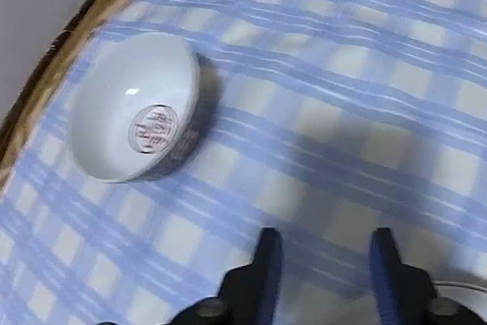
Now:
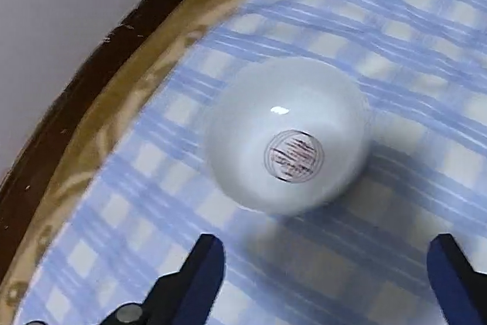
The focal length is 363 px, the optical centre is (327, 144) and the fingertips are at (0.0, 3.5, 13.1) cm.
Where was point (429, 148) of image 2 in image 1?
[280, 106]
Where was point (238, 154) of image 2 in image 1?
[103, 133]
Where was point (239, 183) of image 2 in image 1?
[101, 159]
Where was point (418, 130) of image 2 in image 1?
[271, 89]
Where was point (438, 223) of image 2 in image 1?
[289, 183]
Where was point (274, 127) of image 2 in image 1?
[137, 104]
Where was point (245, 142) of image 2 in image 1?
[109, 122]
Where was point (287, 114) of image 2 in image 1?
[141, 89]
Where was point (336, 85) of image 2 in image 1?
[177, 55]
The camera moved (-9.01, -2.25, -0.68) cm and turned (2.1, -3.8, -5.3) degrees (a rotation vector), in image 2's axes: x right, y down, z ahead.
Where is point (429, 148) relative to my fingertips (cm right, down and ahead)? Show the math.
Same point in image 1: (280, 106)
Lens distortion: small
With the camera's turn undone = (280, 106) rotated by (-2.1, 3.8, 5.3) degrees = (307, 117)
Disparity in x = 307 − 429 = -122 px
Pixels from centre = 307 − 327 = -20 px
Depth = (focal length × move right − pixels from centre × move ahead) / disparity = (363 × (-9.01) − (-20) × (-0.68)) / (-122) = (-3270.63 − 13.6) / (-122) = -3284.23 / (-122) = 26.9 cm
Right of the camera ≈ 7.8 cm
Down from the camera ≈ 0.3 cm
From the fingertips = (right, down, depth) − fingertips = (7.8, 0.3, 26.9) − (0.0, 3.5, 13.1) = (7.8, -3.2, 13.8) cm
Between the fingers? no
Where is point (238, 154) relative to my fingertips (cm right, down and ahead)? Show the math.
Same point in image 1: (103, 133)
Lens distortion: too large to triangulate
Estimated depth ≈ 25.8 cm
Right of the camera ≈ -6.5 cm
Down from the camera ≈ 0.7 cm
From the fingertips = (right, down, depth) − fingertips = (-6.5, 0.7, 25.8) − (0.0, 3.5, 13.1) = (-6.5, -2.8, 12.7) cm
Between the fingers? no
